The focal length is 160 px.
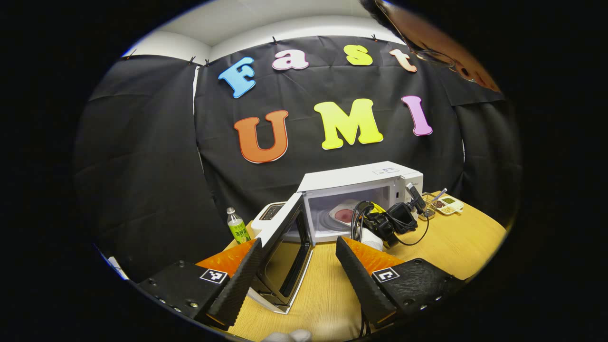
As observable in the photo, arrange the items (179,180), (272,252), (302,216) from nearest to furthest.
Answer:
(272,252) < (302,216) < (179,180)

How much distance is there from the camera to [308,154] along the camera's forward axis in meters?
0.76

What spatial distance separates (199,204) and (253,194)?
31.3 cm

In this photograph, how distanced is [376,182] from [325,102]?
22.46 inches

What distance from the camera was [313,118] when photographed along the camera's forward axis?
738 millimetres

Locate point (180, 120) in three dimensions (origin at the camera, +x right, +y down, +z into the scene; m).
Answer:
(-0.664, -0.323, 0.583)

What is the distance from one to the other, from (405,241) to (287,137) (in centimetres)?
72.3

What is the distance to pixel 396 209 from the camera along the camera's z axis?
0.27 metres

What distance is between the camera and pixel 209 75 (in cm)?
67.5

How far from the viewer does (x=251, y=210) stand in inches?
31.07

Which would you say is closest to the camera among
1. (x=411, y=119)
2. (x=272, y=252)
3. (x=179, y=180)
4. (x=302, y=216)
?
(x=272, y=252)

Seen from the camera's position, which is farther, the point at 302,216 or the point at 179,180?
the point at 179,180

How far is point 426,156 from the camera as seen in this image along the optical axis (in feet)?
2.25

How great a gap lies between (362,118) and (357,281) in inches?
32.21

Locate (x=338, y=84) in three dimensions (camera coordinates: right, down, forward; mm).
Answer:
(203, -563, 703)

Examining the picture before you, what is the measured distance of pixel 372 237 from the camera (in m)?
0.25

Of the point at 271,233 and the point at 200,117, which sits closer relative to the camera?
the point at 271,233

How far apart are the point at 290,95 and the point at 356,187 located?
0.65 meters

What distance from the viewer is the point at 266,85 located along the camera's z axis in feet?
2.34

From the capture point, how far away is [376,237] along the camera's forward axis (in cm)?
25.5

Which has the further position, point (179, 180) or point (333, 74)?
point (333, 74)

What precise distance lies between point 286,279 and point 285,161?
598 millimetres

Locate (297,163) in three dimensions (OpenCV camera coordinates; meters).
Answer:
(-0.026, -0.056, 0.760)
